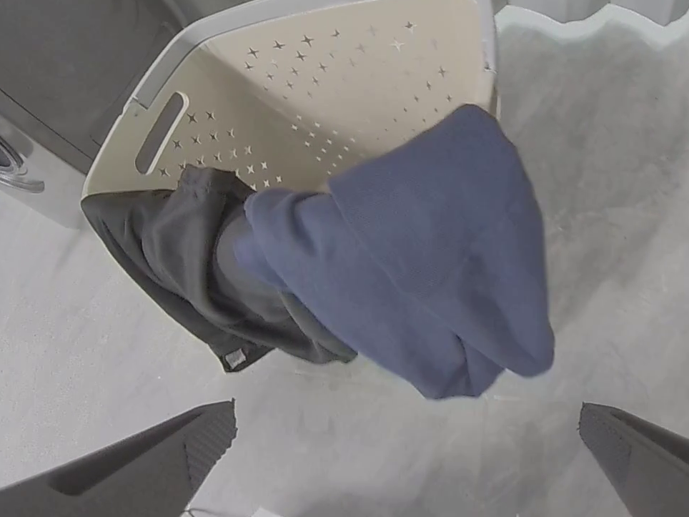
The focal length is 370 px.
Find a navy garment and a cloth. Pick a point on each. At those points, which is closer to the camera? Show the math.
Navy garment: at (419, 262), depth ≈ 16.7 cm
Cloth: at (176, 239), depth ≈ 23.4 cm
Compare the depths: 16.7 < 23.4
Closer: navy garment
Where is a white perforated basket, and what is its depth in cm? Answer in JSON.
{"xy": [295, 86], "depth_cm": 45.3}
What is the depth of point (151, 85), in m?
0.37
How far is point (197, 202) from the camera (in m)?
0.23
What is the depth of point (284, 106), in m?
0.49
